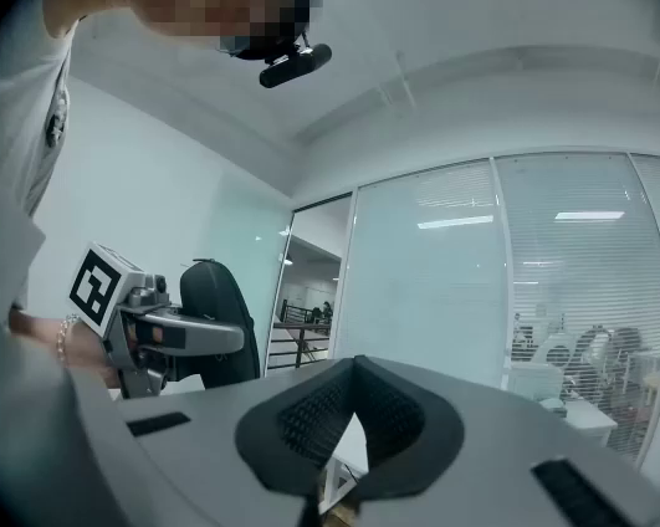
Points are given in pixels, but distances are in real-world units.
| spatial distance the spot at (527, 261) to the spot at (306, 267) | 104 inches |
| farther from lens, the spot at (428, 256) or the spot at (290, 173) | the spot at (290, 173) |
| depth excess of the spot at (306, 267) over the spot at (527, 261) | 89 inches |
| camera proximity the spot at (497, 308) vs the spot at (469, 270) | the spot at (497, 308) |
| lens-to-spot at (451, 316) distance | 34 inches |
